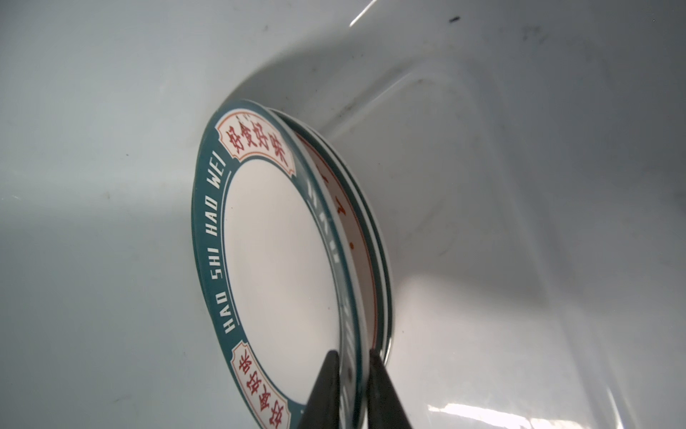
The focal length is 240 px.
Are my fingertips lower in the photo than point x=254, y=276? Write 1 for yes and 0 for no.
1
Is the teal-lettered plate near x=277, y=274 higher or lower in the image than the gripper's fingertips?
higher
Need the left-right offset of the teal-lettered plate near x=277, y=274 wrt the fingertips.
left 4.3 centimeters
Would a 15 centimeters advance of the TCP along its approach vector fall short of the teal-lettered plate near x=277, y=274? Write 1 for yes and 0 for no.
0
